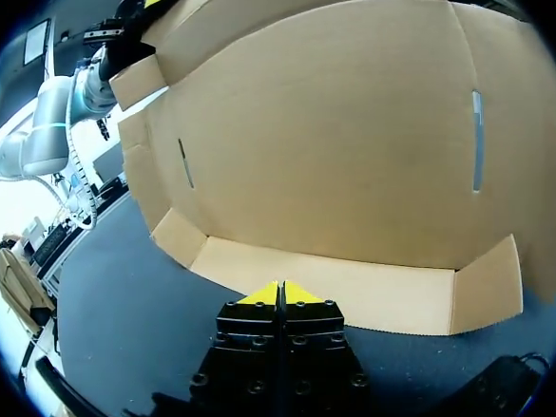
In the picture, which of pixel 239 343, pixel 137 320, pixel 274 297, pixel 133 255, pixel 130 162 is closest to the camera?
pixel 239 343

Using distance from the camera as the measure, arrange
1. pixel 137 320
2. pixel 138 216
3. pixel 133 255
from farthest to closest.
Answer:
pixel 138 216, pixel 133 255, pixel 137 320

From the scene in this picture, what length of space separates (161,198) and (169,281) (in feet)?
0.282

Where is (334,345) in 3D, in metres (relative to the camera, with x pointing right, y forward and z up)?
(0.021, 0.060, -0.051)

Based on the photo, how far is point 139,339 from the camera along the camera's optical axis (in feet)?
0.312

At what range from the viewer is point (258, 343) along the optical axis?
0.212 ft

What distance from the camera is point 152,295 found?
0.132 meters

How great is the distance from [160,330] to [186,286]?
42mm

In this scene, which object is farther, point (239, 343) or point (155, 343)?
point (155, 343)

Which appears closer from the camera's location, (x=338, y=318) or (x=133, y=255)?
(x=338, y=318)

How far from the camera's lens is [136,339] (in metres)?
0.095

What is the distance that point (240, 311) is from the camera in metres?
0.077

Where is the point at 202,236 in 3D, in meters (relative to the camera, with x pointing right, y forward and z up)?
(-0.073, 0.183, -0.027)

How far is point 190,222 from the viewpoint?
0.611 ft

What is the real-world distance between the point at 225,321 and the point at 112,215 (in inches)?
21.49

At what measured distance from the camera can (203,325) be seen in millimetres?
102

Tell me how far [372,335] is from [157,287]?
16.4cm

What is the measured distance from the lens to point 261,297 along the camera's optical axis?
8.9cm

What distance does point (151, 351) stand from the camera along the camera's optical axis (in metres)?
0.086

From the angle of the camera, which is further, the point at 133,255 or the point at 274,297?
the point at 133,255

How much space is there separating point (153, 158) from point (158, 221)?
6.5cm

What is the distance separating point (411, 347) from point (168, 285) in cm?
17.2

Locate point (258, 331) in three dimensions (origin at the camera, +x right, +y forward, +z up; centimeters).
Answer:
(-0.9, 7.1, -5.1)
